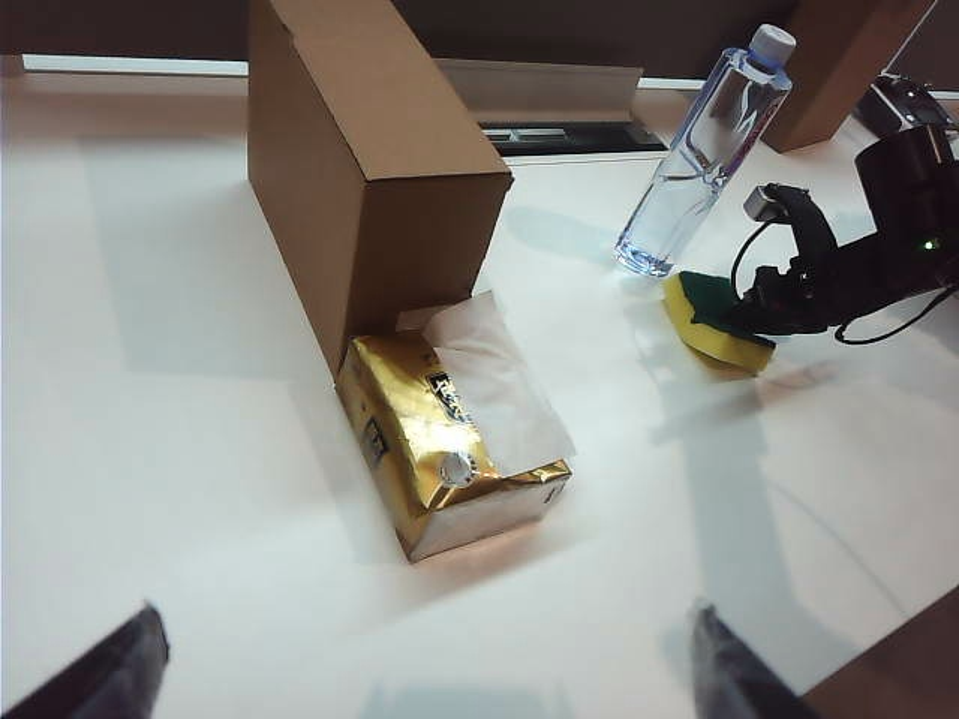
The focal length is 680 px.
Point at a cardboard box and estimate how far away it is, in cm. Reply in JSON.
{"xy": [378, 179], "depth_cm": 35.5}
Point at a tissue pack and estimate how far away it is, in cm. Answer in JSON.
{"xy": [444, 493], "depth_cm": 37.9}
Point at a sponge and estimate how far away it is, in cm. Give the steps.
Location: (697, 300)
Edges: (678, 273), (749, 371)
Apparent span = sqrt((749 - 678)^2 + (371 - 273)^2) = 121 px
Physical span: about 11.0 cm
Distance from the camera = focal length * physical span / apparent span = 680 * 11.0 / 121 = 61.8 cm
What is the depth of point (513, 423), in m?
0.42
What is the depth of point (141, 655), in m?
0.09
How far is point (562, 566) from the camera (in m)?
0.44
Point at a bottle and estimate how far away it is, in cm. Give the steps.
Location: (746, 86)
Edges: (629, 268), (782, 30)
Apparent span = sqrt((782 - 629)^2 + (268 - 30)^2) = 283 px
Physical span: about 23.5 cm
Distance from the camera = focal length * physical span / apparent span = 680 * 23.5 / 283 = 56.5 cm
